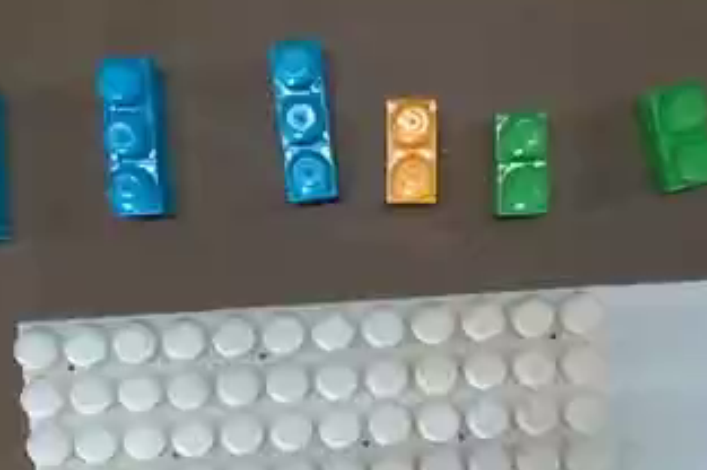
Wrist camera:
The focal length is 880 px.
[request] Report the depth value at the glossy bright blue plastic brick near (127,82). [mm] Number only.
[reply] 515
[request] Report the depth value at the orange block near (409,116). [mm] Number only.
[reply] 516
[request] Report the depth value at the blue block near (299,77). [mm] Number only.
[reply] 512
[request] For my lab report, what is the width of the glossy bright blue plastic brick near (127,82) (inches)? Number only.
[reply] 1.4
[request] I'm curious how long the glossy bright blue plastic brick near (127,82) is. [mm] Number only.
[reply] 91
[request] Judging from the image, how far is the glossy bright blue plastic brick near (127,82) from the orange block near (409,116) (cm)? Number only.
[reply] 16.8
